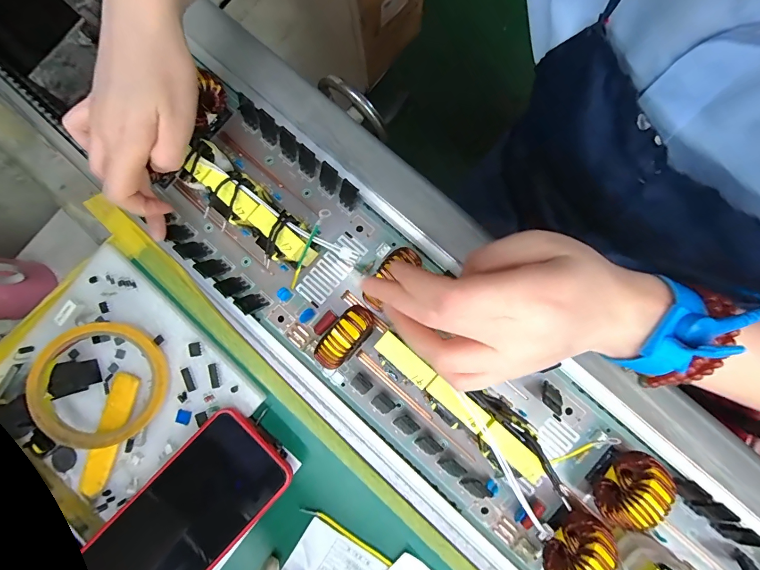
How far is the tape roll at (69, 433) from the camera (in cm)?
28.4
